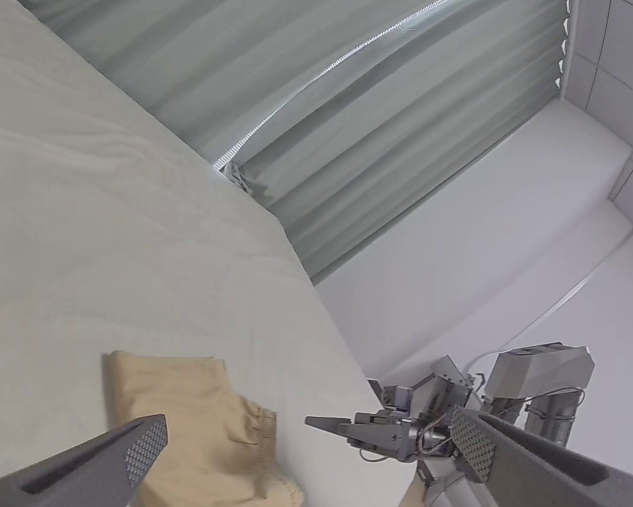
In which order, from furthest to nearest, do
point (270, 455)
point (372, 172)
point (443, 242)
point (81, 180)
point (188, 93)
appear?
1. point (443, 242)
2. point (372, 172)
3. point (188, 93)
4. point (81, 180)
5. point (270, 455)

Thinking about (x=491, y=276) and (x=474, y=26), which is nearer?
(x=474, y=26)

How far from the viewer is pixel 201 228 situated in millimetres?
803

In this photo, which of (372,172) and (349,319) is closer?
(372,172)

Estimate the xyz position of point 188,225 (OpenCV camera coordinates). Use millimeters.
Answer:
(-324, -74, 741)

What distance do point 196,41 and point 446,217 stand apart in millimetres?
1993

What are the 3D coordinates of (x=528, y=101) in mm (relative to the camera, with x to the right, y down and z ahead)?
(1694, -1218, 2027)

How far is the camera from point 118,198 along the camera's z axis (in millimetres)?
532

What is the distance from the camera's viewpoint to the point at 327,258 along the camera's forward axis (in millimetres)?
2330

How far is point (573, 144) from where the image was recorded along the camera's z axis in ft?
6.626

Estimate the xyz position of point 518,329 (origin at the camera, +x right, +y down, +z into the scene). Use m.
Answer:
(1.729, 0.632, 2.308)

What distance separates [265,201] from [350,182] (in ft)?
1.923

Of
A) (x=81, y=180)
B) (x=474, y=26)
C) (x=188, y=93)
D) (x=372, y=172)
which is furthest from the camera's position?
(x=372, y=172)

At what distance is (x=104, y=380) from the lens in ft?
0.950

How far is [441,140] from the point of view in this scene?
6.326ft

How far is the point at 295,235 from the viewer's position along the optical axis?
2020mm

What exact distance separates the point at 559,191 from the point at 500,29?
4.196 feet

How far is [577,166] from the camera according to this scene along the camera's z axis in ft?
6.440

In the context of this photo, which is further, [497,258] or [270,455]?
[497,258]

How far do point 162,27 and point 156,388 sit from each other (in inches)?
44.87

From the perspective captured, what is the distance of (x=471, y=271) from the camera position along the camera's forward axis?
6.948 feet

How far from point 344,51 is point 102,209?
1.215m

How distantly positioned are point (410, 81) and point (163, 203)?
4.478 feet
